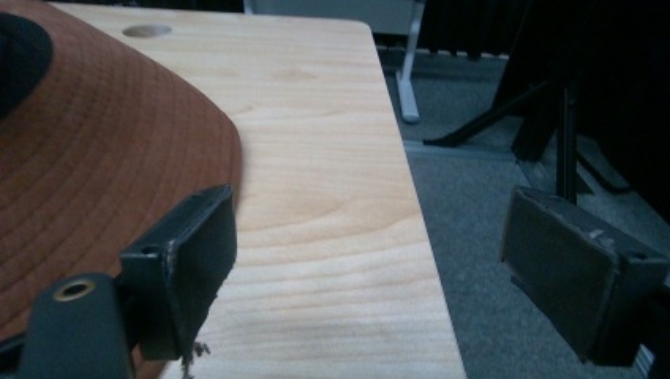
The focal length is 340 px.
<question>Give a pixel on the brim, and its distance along the optical axis in millimeters. Answer in JSON.</question>
<answer>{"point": [103, 158], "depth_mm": 144}</answer>
